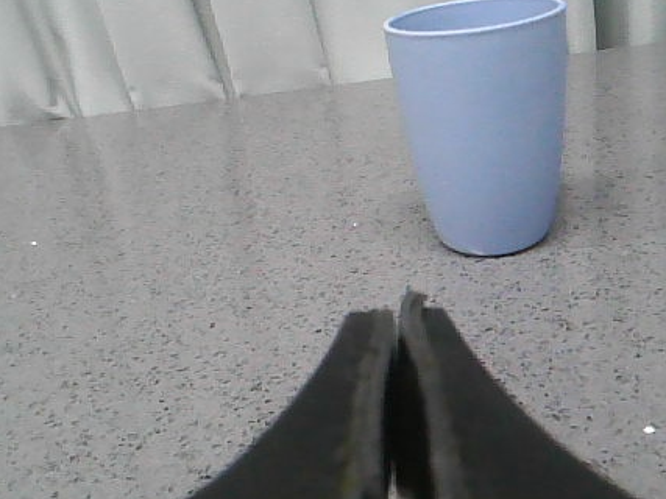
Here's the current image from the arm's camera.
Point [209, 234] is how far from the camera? 0.420 meters.
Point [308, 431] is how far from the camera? 0.084 meters.
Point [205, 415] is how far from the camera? 0.275 meters.
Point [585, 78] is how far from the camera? 0.573 meters.
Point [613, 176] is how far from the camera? 0.397 meters.
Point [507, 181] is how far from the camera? 0.317 meters.
